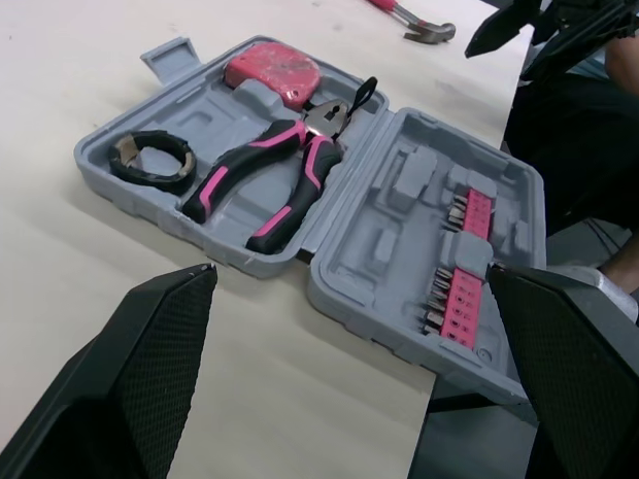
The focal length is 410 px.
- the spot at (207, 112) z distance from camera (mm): 255
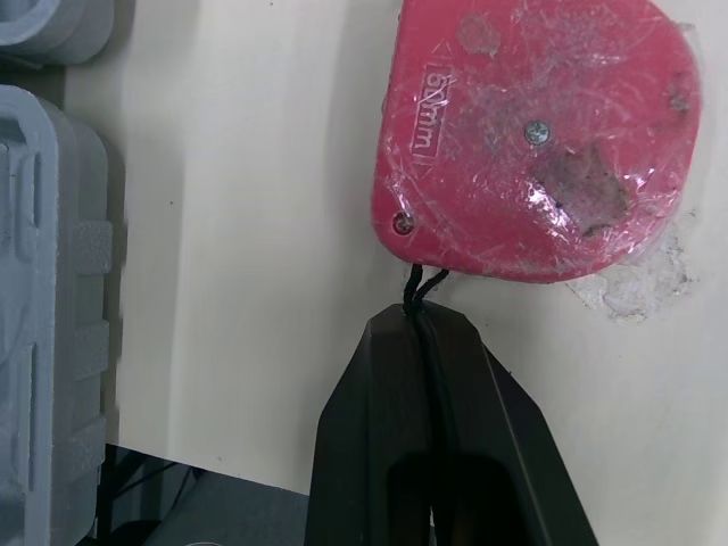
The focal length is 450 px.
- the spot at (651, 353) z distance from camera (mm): 96
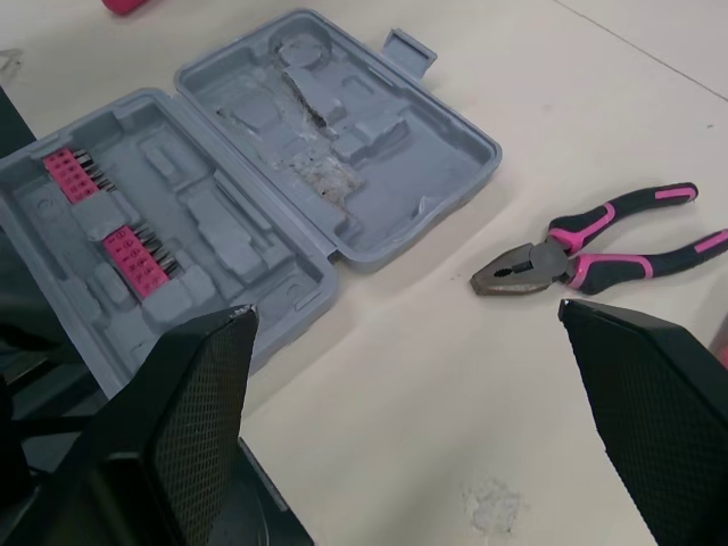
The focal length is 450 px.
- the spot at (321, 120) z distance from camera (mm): 290
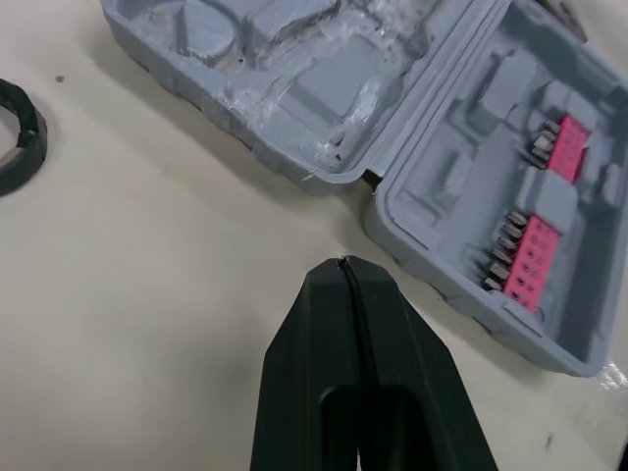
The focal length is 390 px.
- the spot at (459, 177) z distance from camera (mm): 183
